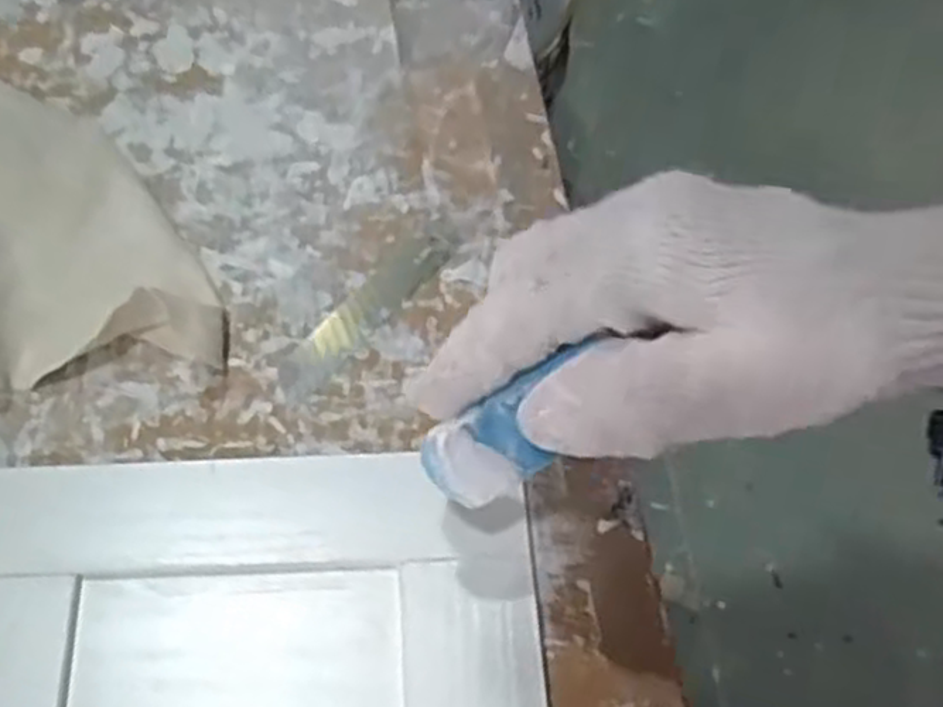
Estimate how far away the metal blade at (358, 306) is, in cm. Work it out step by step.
Edge pixels: (286, 389), (443, 233)
Physical size ≈ 8.1 cm
Size in the image = √((443 - 286)² + (389 - 233)²) = 221 px
Focal length ≈ 1010 px
Depth = focal length · physical size / size in the image = 1010 · 8.1 / 221 = 37.0 cm
